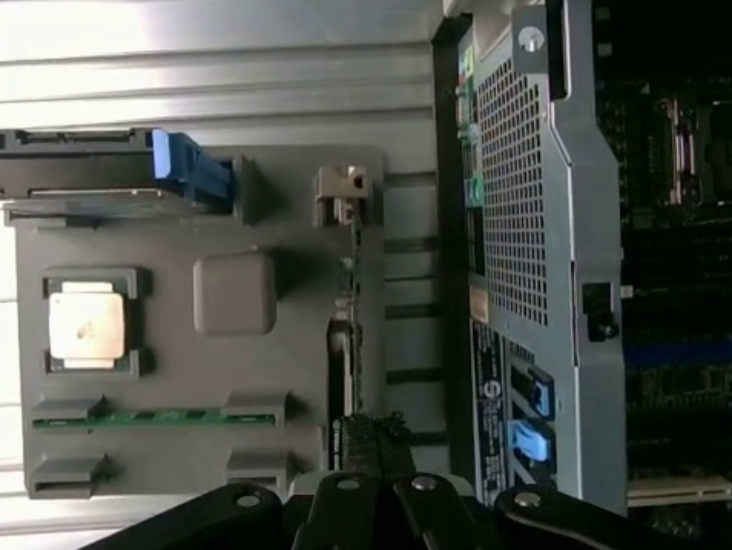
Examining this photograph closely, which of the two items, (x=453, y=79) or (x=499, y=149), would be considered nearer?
(x=499, y=149)

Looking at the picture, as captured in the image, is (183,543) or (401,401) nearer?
(183,543)

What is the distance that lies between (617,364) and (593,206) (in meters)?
0.054

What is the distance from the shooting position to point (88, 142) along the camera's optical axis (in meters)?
0.206

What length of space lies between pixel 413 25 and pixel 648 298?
0.702 ft

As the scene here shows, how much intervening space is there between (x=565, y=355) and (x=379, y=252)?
0.167 m

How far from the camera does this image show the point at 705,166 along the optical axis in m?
0.353

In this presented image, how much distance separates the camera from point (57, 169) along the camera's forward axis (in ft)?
0.672

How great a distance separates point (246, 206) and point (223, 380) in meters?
0.108

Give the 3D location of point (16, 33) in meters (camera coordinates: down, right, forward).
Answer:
(-0.146, -0.211, 0.350)

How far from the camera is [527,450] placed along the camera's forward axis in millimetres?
245

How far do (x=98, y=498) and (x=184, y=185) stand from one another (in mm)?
241

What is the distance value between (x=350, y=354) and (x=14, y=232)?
22.5cm

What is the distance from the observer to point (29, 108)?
13.89 inches

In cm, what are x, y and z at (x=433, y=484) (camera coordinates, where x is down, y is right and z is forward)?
(3.8, 1.2, 11.0)

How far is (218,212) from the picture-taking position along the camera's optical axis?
1.039 ft

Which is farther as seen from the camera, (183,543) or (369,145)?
(369,145)

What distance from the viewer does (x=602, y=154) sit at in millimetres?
205

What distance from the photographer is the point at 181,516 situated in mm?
94

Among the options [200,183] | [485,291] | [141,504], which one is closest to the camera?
[200,183]

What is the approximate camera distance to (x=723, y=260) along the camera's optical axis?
0.359 m

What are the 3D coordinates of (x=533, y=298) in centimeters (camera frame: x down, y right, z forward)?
(1.0, 6.8, 24.8)

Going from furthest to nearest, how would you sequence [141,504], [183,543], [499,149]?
[141,504]
[499,149]
[183,543]
